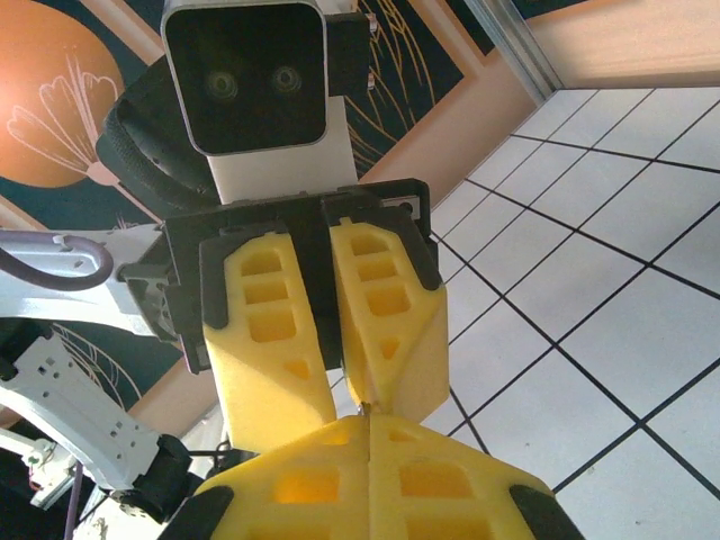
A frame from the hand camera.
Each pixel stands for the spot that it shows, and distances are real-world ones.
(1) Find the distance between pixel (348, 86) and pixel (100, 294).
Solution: around 21.7 centimetres
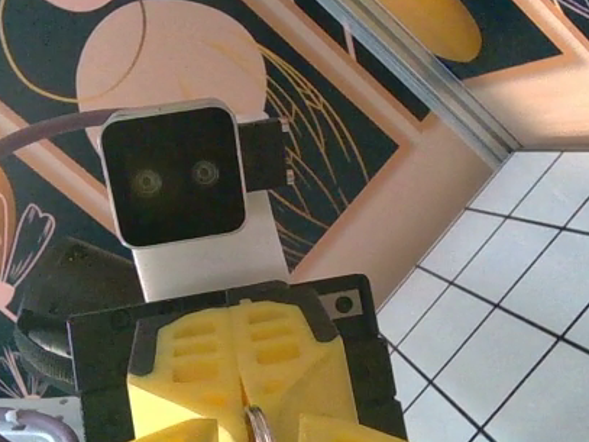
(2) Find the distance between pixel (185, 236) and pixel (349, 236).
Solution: around 64.6 centimetres
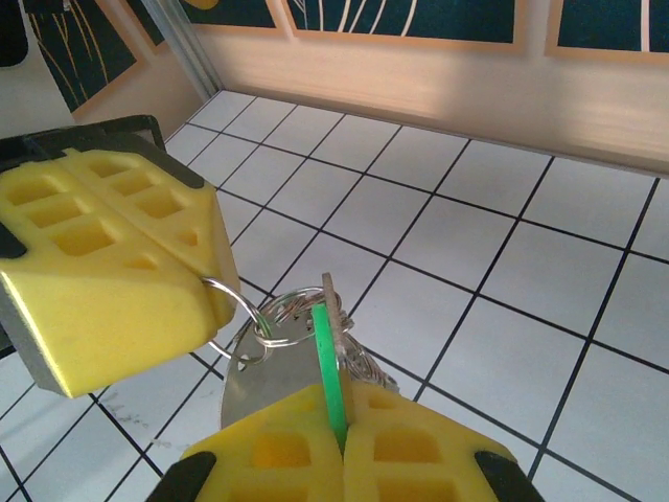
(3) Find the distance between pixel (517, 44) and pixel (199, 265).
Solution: around 45.5 centimetres
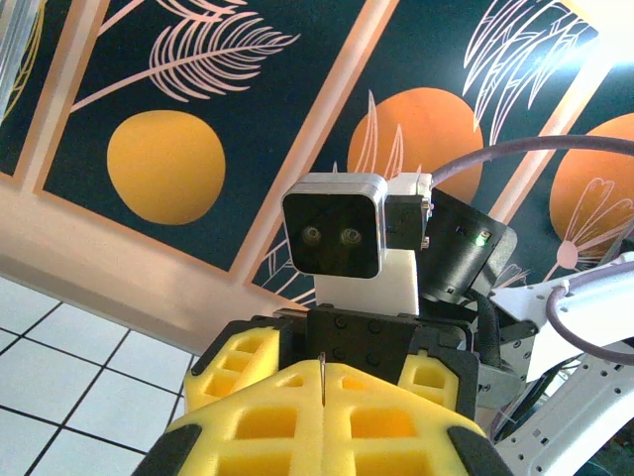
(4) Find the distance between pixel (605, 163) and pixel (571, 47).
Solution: around 20.6 centimetres
